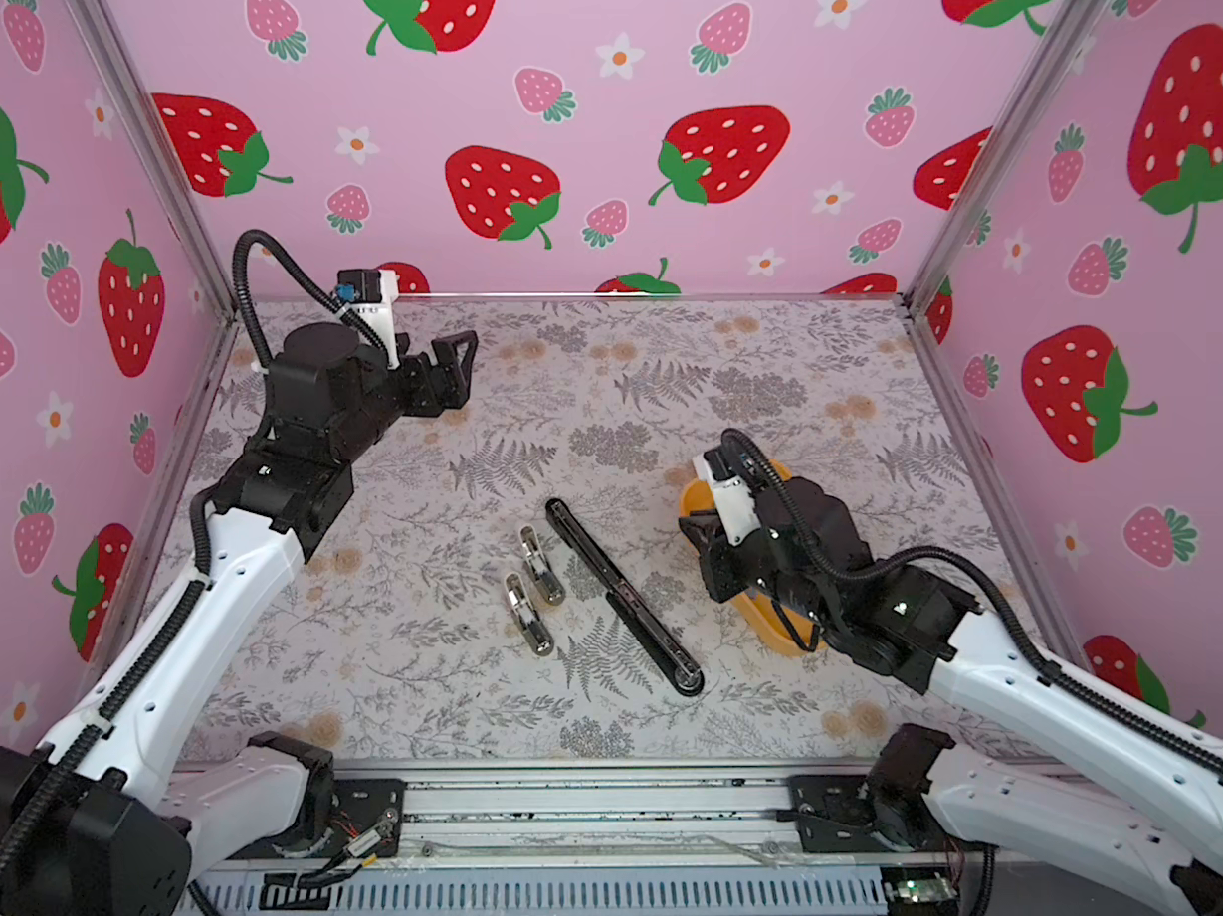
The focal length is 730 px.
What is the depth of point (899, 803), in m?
0.658
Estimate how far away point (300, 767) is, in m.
0.641
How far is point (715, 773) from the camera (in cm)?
79.0
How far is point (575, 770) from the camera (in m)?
0.797
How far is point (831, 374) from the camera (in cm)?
113.9
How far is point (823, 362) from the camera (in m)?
1.157
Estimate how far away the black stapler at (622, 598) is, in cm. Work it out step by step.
Endpoints: (549, 502), (695, 694)
True size ≈ 28.5 cm
Size in the image = √((695 - 549)² + (694 - 502)²) = 241 px
Distance = focal length × true size / size in the image = 730 × 28.5 / 241 = 86.3 cm
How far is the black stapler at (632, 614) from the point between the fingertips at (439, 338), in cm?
40.9
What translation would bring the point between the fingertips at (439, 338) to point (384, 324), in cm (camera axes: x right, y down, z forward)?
-3.6, -0.8, -10.0
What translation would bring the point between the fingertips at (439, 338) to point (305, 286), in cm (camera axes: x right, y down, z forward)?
-9.3, -3.7, -14.5
